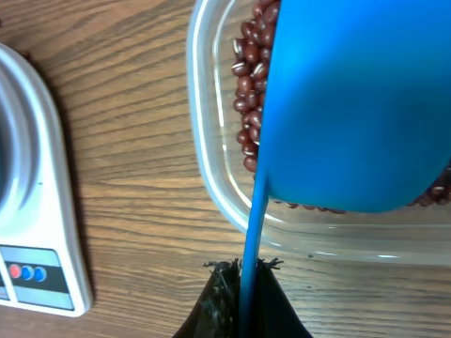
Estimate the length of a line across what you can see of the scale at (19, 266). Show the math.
True size ≈ 20.6 cm
Edge pixels: (22, 57), (22, 308)
Size in pixels = 308 - 57 = 251 px
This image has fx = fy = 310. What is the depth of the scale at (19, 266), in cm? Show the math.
Depth = focal length × true size / size in pixels = 310 × 20.6 / 251 = 25.4 cm
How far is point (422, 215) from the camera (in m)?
0.164
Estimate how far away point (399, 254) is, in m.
0.170
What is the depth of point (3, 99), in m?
0.196
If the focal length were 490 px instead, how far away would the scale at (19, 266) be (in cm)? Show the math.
Depth = focal length × true size / size in pixels = 490 × 20.6 / 251 = 40.2 cm
